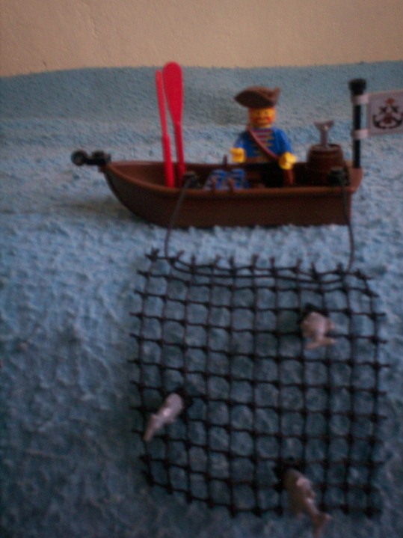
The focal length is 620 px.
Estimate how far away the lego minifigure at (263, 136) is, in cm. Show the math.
Endpoints: (241, 90), (292, 185)
Real size: about 4.4 cm
Apparent size = sqrt((292 - 241)^2 + (185 - 90)^2) = 108 px
Distance from the camera = focal length * real size / apparent size = 620 * 4.4 / 108 = 25.3 cm
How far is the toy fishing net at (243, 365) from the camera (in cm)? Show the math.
Endpoints: (253, 262), (253, 514)
Real size: about 9.0 cm
Apparent size = 514 - 262 = 252 px
Distance from the camera = focal length * real size / apparent size = 620 * 9.0 / 252 = 22.1 cm
